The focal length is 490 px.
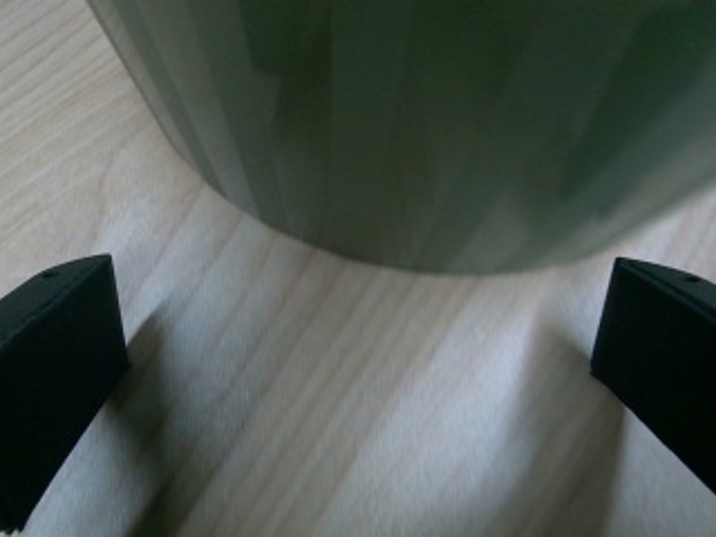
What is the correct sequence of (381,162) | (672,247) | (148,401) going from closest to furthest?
(381,162) < (148,401) < (672,247)

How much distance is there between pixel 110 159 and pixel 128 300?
0.121ft

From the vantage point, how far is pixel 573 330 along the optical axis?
4.05 inches

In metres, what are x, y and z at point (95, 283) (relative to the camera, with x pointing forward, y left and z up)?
(0.073, 0.042, -0.002)

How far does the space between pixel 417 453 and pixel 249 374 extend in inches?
1.38

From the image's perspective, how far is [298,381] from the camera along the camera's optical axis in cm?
9.4

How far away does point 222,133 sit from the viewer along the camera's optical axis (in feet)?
0.257

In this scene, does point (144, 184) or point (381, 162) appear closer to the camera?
point (381, 162)

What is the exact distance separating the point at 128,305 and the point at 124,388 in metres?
0.017

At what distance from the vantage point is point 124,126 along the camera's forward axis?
115mm

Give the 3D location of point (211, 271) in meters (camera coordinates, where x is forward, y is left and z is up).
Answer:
(0.102, 0.031, -0.001)

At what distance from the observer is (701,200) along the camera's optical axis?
118 millimetres

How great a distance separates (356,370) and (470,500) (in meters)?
0.031

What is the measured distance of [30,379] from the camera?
0.190 feet

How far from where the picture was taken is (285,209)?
0.093 m

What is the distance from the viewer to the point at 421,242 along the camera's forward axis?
3.58 inches

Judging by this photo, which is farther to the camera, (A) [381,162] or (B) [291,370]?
(B) [291,370]
